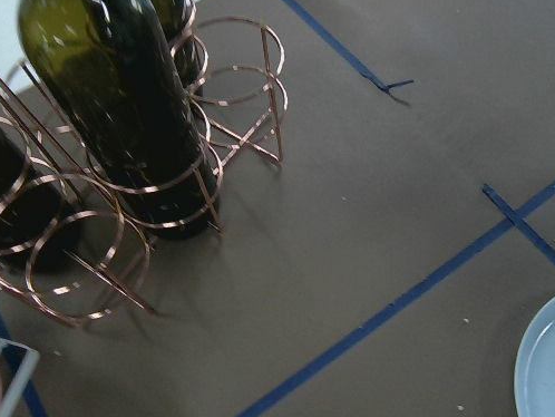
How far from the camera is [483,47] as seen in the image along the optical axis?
0.524m

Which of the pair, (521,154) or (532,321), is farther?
(521,154)

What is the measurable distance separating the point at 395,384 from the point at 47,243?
0.293 m

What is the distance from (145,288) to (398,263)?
210 millimetres

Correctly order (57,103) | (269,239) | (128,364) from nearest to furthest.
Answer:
(57,103) → (128,364) → (269,239)

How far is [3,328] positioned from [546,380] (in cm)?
42.2

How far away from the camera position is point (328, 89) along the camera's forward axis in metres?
0.510

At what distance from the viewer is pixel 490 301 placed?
1.339ft

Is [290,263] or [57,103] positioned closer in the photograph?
[57,103]

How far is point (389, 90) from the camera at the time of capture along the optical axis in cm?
50.5

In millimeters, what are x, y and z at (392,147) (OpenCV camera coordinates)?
(107, -56, 477)

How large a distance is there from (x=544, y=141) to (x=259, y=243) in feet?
0.916

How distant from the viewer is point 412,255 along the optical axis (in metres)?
0.429

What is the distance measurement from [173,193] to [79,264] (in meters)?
0.122

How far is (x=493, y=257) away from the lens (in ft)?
1.393

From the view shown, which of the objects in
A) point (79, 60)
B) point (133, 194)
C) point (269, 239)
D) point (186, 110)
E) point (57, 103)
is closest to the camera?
point (79, 60)

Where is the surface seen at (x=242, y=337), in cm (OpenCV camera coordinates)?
(-2.8, 10.1, 40.6)

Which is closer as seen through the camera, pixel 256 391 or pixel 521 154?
pixel 256 391

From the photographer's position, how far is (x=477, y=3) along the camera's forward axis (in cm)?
55.1

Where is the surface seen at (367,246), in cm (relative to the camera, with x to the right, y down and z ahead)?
(7.6, 3.3, 43.5)

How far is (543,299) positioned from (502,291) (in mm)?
32

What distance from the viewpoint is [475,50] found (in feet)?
1.714

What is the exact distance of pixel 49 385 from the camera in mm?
398
